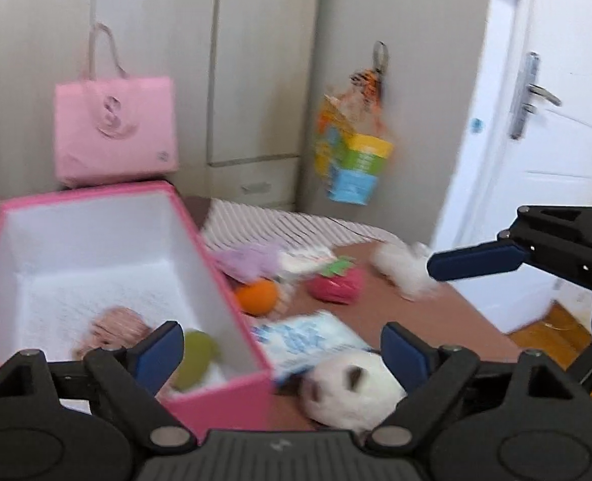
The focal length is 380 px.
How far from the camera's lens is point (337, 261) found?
466mm

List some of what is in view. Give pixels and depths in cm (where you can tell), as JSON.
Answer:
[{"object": "white panda plush", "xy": [350, 390], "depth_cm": 27.5}, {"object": "orange ball", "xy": [257, 296], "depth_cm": 39.9}, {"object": "brown counter", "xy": [452, 312], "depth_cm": 46.8}, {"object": "green sponge", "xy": [196, 362], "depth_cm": 30.4}, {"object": "blue-and-white tissue pack", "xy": [305, 339], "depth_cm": 36.5}, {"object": "white mesh puff", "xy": [400, 266]}]

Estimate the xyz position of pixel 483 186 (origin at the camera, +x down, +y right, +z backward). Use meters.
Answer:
(-0.130, 0.459, -0.835)

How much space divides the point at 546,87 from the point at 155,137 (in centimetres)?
101.8

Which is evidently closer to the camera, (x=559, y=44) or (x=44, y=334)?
(x=44, y=334)

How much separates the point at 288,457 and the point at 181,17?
1095 millimetres

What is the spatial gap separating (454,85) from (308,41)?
0.595 metres

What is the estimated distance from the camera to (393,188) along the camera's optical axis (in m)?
0.964

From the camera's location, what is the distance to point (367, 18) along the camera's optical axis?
938 mm

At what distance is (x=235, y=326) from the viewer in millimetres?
259

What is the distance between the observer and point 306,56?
3.784ft

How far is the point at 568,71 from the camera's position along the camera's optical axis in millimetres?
755

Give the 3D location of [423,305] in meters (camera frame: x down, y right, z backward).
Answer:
(0.085, 0.168, -0.473)

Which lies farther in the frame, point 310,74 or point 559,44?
point 310,74

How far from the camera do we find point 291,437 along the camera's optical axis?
2.38 inches

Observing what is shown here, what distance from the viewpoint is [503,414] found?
62mm

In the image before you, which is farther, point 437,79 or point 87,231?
point 437,79

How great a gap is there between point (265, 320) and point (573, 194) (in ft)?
4.025
